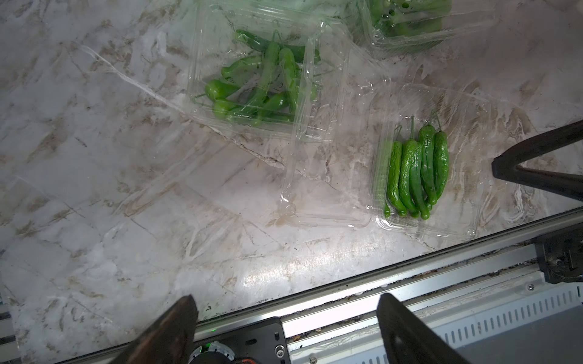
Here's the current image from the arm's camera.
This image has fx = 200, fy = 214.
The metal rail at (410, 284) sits 0.304 m from the camera.
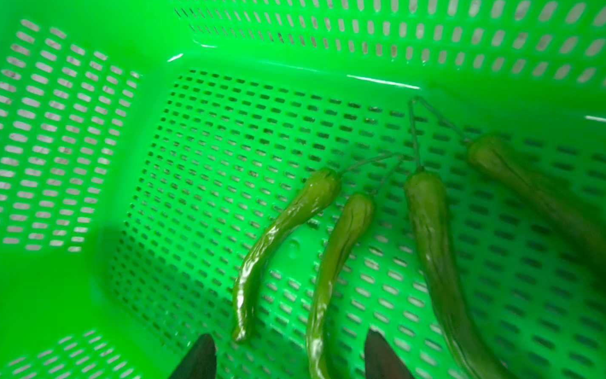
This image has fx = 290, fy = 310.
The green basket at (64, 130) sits 0.184 m from the camera.
